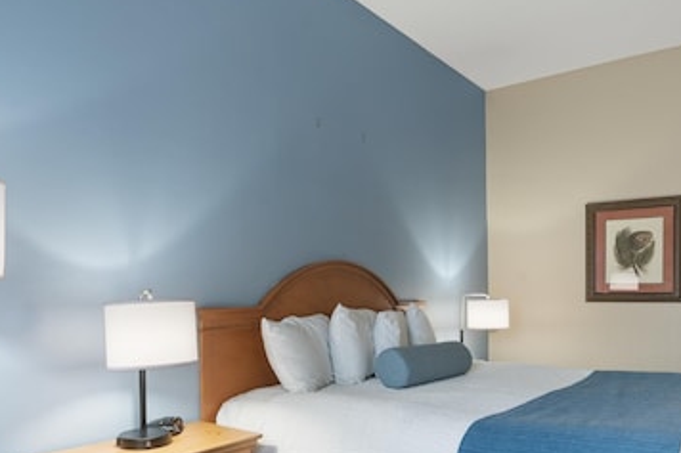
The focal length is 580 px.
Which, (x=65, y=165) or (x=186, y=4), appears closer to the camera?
(x=65, y=165)

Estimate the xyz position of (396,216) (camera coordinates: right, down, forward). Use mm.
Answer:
(397, -51, 4075)

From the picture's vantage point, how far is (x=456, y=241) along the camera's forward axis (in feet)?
15.6

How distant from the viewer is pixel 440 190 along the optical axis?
4.60 meters

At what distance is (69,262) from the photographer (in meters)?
2.15

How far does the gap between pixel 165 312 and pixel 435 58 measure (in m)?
3.34

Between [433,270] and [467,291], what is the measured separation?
0.61 meters

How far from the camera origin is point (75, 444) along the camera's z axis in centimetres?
206

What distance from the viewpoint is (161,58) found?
2.59 metres

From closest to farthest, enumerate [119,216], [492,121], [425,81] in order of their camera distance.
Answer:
1. [119,216]
2. [425,81]
3. [492,121]

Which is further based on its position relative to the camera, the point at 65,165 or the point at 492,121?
the point at 492,121

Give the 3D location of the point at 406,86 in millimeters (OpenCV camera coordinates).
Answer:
(475, -978, 4277)

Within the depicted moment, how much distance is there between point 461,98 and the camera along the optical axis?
197 inches

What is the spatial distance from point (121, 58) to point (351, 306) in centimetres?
184

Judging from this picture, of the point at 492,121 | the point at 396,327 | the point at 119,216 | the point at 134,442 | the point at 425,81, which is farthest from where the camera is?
the point at 492,121

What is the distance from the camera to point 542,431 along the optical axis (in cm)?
179

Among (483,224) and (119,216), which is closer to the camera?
(119,216)

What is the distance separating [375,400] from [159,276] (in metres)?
1.05

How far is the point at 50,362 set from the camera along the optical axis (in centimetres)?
203

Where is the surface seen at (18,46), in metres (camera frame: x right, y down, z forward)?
(-1.12, -0.61, 2.10)

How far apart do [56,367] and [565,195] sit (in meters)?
4.09

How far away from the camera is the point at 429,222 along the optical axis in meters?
4.44

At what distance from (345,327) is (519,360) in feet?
8.49
